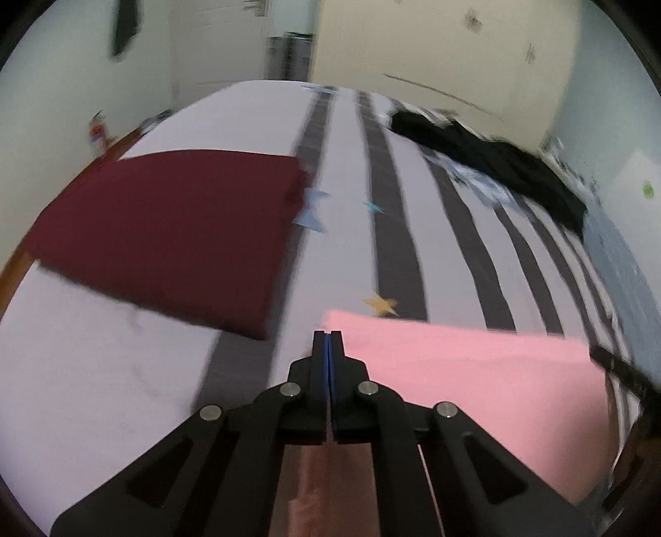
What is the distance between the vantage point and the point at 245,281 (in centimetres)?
15.4

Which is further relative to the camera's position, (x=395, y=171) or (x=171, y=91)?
(x=171, y=91)

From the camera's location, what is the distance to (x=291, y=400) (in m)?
0.070

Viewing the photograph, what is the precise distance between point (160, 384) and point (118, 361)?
1.56 inches

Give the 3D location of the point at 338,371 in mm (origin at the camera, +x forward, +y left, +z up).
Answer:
(88, -5, -37)

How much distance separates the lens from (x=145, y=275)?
141 millimetres

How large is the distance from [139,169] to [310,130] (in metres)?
0.272

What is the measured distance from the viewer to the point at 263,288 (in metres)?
0.154

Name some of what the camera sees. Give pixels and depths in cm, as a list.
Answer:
- folded maroon garment (165, 231): 16.2 cm
- yellow star (380, 305): 18.2 cm
- pink garment (474, 392): 13.7 cm

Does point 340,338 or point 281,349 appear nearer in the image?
point 340,338

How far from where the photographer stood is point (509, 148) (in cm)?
39.3

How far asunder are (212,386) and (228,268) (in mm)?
75

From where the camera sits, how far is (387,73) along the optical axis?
1.006m

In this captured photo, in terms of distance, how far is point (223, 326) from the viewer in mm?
150

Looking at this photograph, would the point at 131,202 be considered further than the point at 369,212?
No

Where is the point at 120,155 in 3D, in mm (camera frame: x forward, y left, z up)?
(1144, 1360, 767)

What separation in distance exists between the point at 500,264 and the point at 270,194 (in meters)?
0.253

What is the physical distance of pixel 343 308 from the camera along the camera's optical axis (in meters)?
0.176
